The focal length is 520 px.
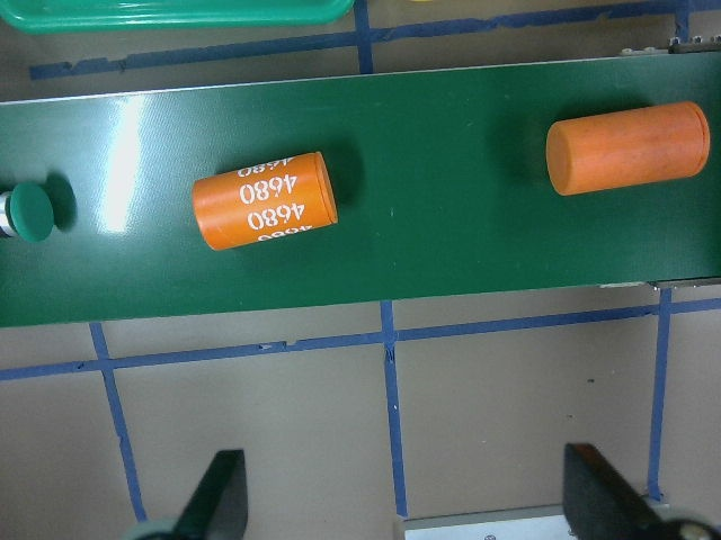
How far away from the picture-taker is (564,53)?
39.1cm

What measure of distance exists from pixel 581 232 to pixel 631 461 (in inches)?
10.47

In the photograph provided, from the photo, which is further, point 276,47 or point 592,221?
point 276,47

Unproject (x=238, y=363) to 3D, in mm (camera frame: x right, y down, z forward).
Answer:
(-108, 81, 454)

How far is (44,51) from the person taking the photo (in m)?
0.383

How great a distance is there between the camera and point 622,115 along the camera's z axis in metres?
0.316

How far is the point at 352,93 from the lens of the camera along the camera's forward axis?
1.083ft

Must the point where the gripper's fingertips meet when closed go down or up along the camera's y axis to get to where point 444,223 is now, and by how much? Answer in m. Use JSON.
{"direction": "up", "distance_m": 0.089}

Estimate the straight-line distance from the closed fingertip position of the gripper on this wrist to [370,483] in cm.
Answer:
35.8

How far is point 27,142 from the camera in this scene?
0.334m

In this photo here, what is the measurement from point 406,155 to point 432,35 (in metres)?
0.111

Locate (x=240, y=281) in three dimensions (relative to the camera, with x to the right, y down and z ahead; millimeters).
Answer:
(-84, 8, 358)

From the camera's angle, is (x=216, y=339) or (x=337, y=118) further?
(x=216, y=339)

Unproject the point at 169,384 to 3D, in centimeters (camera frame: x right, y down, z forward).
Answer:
(-16.9, 10.0, 45.7)

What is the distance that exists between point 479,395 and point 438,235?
18.4 centimetres

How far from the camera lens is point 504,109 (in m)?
0.335

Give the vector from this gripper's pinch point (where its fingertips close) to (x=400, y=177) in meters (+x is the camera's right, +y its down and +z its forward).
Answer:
(0.013, -0.119, 0.183)

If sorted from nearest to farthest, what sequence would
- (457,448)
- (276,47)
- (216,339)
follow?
(276,47) < (216,339) < (457,448)

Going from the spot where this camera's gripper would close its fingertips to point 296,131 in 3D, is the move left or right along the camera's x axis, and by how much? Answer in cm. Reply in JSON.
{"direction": "left", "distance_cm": 5.4}

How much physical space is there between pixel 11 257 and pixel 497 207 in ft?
1.075

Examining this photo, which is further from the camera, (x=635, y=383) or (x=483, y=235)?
(x=635, y=383)

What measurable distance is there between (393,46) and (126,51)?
196 mm

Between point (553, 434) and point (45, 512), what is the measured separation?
1.578 feet

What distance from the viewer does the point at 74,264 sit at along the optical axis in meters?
0.354

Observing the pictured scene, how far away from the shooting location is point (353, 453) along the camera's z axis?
1.576ft

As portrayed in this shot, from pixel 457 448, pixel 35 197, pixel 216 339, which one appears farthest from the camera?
pixel 457 448

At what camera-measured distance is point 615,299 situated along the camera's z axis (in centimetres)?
44.5
